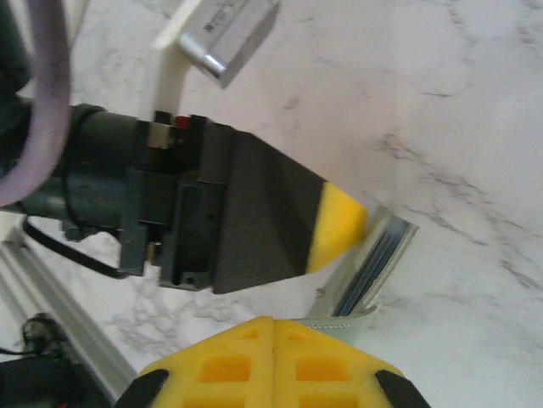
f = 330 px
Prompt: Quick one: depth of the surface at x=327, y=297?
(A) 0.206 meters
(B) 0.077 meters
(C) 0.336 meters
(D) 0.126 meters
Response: A

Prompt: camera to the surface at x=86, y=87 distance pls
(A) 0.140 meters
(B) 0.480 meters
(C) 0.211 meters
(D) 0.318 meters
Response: B

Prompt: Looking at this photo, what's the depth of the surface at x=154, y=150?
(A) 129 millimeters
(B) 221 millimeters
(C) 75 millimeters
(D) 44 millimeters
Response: A

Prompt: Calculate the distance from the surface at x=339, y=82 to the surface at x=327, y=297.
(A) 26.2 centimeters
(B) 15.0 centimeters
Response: B

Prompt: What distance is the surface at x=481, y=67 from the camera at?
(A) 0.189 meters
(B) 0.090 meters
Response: A

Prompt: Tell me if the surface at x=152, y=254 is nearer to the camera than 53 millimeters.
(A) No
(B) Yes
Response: A

